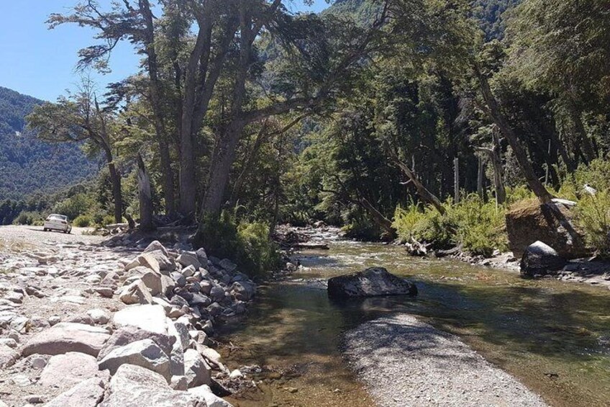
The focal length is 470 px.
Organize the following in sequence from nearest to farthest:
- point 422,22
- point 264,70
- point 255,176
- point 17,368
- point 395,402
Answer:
point 17,368 < point 395,402 < point 422,22 < point 264,70 < point 255,176

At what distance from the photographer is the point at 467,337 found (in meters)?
7.61

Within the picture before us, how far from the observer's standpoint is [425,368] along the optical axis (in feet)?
19.9

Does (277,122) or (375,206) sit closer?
(277,122)

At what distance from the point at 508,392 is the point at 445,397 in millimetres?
738

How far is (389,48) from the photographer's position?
15.2m

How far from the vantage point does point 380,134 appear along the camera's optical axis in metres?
38.7

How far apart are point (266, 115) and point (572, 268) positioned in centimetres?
1042

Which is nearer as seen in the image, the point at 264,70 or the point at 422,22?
the point at 422,22

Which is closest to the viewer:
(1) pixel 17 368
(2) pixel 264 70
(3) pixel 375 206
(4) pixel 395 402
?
(1) pixel 17 368

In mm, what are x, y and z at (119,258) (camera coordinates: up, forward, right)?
(-1318, 11219, -4423)

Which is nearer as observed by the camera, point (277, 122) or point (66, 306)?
point (66, 306)

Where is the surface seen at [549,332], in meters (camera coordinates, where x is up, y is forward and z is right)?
(-2.13, 7.81, 4.06)

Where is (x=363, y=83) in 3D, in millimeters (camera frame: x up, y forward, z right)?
(4099, 16094, 2001)

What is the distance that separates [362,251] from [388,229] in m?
7.35

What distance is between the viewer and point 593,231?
1339cm

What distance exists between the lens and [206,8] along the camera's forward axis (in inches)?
642

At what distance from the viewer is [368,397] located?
5395 mm

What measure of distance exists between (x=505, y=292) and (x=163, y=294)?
8117 millimetres

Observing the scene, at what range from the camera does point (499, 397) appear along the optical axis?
5125 millimetres

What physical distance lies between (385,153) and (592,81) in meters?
27.5

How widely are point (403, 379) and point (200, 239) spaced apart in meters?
10.1

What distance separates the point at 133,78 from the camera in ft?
73.2
